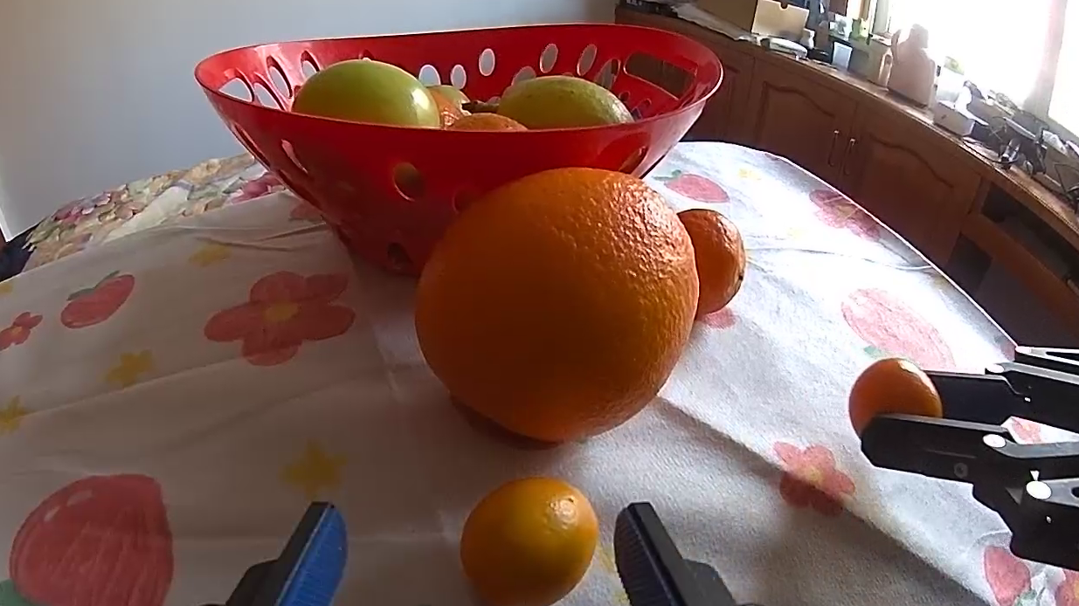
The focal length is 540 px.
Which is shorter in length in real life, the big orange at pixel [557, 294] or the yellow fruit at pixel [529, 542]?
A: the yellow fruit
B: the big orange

A

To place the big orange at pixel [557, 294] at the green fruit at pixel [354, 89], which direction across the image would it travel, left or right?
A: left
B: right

A

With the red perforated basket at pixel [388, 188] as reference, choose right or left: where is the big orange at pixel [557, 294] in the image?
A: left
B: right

B

